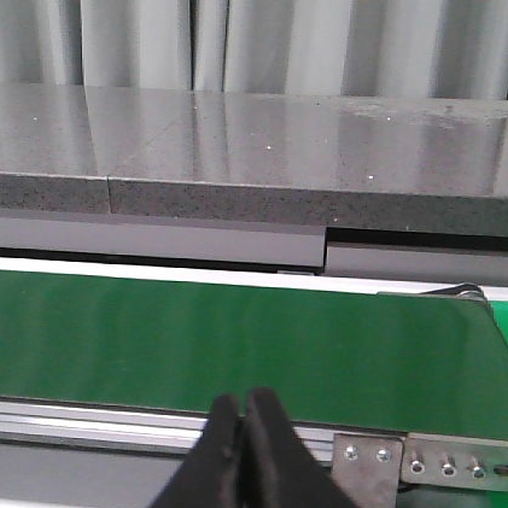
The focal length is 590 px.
Input: Does the long green conveyor belt near (x=171, y=344) lie on the left-hand or right-hand side of the gripper?
Output: left
Input: Determine if the end effector, advanced 30 cm along its pointing direction, would still be short of the long green conveyor belt near (x=171, y=344).
Output: no
